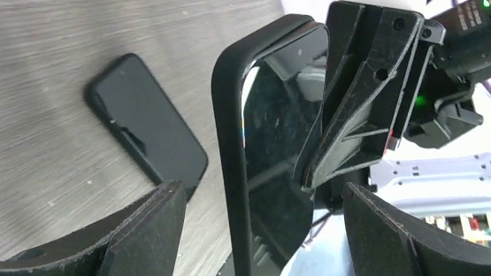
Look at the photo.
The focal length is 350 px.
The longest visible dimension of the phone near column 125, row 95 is 15cm.
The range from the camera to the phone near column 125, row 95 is 31cm.
